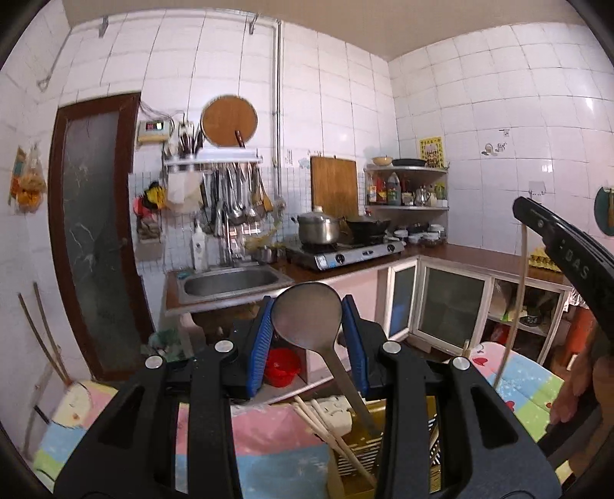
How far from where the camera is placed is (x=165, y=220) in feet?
3.909

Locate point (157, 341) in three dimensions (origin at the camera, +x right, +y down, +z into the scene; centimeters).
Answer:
(-86.2, 55.7, 108.7)

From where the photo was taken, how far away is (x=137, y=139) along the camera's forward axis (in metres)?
1.010

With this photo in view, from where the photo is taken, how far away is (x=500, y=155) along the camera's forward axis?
4.187ft

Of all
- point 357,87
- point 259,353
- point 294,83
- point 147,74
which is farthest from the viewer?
point 357,87

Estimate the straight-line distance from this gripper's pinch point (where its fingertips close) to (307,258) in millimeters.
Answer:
1098

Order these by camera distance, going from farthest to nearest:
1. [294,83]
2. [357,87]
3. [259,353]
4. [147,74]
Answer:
[357,87] > [294,83] > [147,74] > [259,353]

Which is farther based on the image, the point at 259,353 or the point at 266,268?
the point at 266,268

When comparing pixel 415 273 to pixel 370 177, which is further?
pixel 370 177

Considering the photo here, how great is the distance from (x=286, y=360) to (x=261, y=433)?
0.972 m

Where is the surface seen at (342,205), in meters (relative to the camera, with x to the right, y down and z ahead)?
(0.270, -0.301, 1.792)

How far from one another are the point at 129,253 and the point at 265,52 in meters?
1.660

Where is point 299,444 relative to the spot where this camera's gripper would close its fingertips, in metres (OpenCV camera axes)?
(-0.011, 0.270, 0.135)

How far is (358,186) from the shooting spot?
189.0 cm

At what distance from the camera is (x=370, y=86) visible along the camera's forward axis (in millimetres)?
1863

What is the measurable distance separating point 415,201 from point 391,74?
1514 mm

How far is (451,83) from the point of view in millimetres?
1458

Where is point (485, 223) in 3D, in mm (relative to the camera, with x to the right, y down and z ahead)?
(1427, -166, 1496)

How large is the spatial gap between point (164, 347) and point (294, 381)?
0.777m

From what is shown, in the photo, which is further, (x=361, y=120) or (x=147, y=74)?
(x=361, y=120)

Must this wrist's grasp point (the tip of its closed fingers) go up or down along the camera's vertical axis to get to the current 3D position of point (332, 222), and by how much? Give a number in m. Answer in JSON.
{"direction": "up", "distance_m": 0.156}

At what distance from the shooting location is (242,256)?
4.638 ft

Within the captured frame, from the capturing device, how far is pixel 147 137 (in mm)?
1020

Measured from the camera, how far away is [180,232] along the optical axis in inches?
49.12

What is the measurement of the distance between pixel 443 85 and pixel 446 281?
5.692ft

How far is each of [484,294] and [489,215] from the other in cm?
75.7

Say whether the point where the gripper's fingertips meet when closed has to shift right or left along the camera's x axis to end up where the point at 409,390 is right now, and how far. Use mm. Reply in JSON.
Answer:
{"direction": "right", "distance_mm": 29}
